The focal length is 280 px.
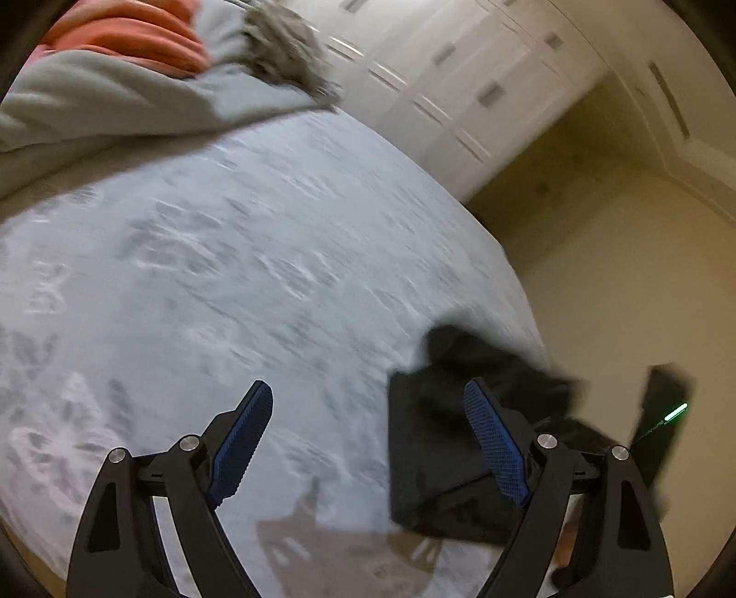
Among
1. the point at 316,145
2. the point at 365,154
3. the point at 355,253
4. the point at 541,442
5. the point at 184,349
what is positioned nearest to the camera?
the point at 541,442

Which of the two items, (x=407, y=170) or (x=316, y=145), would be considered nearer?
(x=316, y=145)

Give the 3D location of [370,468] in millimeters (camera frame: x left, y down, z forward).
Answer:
(-1, 163, 264)

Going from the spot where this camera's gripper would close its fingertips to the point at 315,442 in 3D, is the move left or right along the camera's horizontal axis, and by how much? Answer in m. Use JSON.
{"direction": "left", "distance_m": 0.052}

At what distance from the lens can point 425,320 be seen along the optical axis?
49.7cm

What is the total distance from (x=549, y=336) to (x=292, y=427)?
241.3cm

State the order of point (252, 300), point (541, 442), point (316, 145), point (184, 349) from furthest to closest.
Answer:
point (316, 145) > point (252, 300) > point (184, 349) > point (541, 442)

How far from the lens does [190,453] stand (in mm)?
62

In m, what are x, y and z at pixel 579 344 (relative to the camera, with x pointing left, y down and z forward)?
(-1.611, 0.261, 1.757)

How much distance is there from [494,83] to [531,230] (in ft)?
6.562

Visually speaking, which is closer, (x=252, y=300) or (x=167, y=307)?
(x=167, y=307)

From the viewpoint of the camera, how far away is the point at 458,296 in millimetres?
654

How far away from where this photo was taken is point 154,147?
0.295 m

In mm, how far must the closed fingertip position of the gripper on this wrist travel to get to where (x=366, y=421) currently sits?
188

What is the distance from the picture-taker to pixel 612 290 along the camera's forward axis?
1.673 m

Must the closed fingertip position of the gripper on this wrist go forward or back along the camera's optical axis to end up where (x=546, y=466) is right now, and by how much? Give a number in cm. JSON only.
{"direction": "back", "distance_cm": 7.0}

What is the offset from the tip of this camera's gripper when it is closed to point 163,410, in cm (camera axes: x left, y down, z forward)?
(16.2, 4.3, 3.9)

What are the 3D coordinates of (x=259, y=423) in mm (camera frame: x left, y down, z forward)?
(42, 43, 97)

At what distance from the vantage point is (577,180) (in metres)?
2.528

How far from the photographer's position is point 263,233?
1.192ft

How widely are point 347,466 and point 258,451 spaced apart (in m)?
0.090

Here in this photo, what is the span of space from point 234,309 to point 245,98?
587 mm

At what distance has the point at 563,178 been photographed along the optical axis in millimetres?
2790

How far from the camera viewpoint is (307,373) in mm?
286

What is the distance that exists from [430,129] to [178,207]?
6.303 ft

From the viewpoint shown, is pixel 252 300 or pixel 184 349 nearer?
pixel 184 349

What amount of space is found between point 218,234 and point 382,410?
291mm
